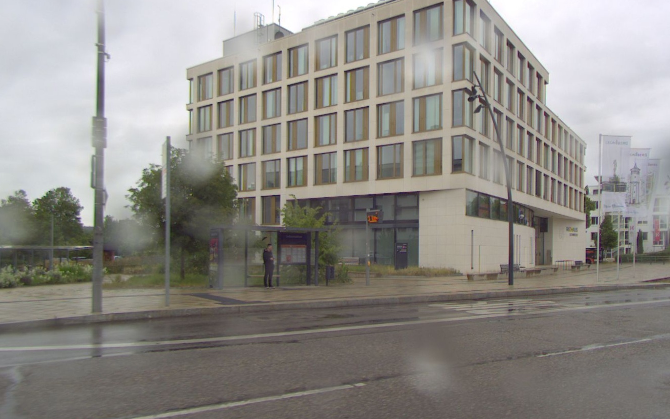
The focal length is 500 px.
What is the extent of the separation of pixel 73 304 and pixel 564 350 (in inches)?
387

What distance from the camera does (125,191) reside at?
72.3 ft

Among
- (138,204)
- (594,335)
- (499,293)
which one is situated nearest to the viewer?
(594,335)

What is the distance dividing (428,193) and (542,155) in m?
25.0

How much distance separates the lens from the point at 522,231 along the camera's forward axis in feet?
166

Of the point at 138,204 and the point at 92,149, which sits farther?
the point at 138,204

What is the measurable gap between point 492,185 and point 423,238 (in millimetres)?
8030

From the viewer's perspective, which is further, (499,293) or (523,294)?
(499,293)

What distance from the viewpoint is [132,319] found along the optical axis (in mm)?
10185

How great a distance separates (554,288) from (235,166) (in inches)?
1519

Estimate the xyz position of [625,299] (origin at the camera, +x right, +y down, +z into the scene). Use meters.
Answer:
(8.00, 2.39, 13.63)

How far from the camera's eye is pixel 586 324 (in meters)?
9.42

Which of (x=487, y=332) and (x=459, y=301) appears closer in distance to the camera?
(x=487, y=332)

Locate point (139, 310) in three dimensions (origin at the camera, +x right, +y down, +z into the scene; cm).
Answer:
(-408, 202, 1035)

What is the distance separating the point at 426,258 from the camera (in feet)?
126

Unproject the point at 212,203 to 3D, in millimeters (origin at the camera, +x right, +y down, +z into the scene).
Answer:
(-5579, -233, 22760)

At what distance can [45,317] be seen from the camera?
9.48 m

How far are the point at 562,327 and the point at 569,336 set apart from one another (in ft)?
2.47

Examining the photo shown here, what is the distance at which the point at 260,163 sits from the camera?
4893 centimetres

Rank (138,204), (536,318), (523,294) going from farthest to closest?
(138,204)
(523,294)
(536,318)

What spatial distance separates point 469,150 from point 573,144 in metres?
39.6

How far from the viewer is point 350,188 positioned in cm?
4227

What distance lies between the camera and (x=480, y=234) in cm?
3934
